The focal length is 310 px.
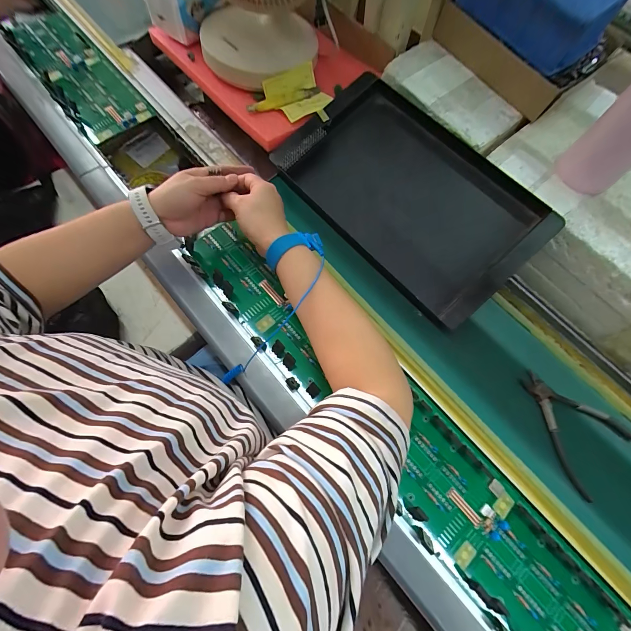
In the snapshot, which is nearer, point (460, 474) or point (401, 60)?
point (460, 474)

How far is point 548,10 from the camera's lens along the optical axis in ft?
1.395

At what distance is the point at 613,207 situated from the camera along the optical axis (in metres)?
0.448

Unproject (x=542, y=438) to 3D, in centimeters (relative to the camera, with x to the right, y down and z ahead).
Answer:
(28.7, 15.5, 38.8)

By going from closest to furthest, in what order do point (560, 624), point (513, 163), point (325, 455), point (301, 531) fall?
point (301, 531), point (325, 455), point (560, 624), point (513, 163)

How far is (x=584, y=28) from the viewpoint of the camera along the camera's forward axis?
0.415 metres

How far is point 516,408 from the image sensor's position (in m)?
0.400

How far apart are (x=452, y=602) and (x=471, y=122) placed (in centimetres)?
63.1

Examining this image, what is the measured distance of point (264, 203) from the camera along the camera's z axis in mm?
343

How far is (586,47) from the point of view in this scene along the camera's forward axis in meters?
0.460

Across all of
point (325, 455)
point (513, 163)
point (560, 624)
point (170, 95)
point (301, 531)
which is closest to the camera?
point (301, 531)

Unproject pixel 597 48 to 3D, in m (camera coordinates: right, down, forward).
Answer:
(0.441, -0.418, 0.480)

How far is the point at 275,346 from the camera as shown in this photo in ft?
1.288

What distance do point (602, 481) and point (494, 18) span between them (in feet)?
2.102

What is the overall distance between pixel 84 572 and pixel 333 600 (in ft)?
0.394

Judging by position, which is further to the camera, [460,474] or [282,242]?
[460,474]

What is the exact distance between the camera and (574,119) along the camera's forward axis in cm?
50.4

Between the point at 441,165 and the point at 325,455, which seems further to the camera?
the point at 441,165

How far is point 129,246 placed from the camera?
365 mm

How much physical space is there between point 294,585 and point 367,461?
0.315 ft

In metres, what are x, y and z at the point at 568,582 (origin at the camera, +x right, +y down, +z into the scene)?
(0.278, 0.294, 0.338)

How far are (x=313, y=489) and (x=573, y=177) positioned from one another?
54.8 centimetres

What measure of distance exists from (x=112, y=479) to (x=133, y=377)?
10.7 centimetres
